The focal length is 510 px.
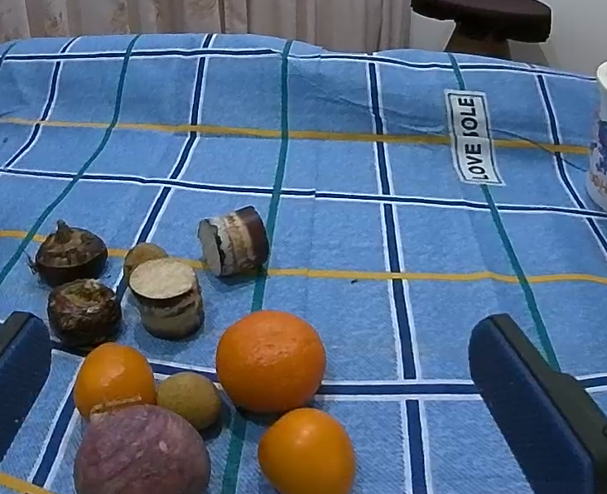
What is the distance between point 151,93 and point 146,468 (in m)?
0.360

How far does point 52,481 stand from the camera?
0.176m

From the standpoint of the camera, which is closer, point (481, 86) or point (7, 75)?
point (481, 86)

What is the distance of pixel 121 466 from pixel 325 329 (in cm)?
13.2

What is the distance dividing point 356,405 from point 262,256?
4.00 inches

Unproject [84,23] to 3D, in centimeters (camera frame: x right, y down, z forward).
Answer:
(-58.4, -58.7, 117.5)

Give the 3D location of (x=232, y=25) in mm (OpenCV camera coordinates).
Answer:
(-221, -701, 1497)

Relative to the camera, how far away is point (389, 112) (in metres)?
0.400

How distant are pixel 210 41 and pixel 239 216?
240 mm

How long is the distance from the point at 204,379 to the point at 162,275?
6.2 cm

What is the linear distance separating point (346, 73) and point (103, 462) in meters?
0.354

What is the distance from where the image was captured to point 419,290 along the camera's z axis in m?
0.275

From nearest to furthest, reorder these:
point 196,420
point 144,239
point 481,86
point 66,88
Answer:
point 196,420 < point 144,239 < point 481,86 < point 66,88

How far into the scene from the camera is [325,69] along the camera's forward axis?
0.410 metres

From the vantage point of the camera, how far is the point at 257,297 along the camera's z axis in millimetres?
273

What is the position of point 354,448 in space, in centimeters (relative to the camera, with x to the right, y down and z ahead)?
(2.2, 8.5, 20.1)

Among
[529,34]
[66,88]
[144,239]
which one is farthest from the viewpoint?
[529,34]

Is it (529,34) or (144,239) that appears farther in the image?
(529,34)

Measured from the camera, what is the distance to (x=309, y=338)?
212 millimetres

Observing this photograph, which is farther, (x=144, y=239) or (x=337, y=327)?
(x=144, y=239)

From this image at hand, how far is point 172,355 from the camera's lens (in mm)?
238

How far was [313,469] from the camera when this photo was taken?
0.172 m

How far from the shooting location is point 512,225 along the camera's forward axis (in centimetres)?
32.6
